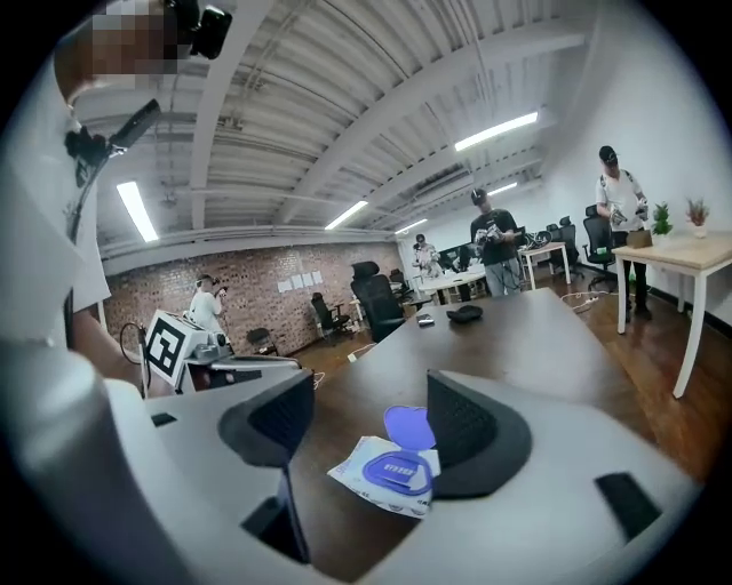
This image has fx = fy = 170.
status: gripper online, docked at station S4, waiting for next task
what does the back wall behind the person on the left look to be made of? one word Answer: Brick
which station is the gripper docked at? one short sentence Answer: It's docked at station S4.
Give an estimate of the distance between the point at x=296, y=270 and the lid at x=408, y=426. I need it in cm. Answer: 414cm.
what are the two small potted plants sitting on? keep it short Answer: the light wooden table
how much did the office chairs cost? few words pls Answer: Can't tell from the photo.
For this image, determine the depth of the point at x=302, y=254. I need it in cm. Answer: 417cm.
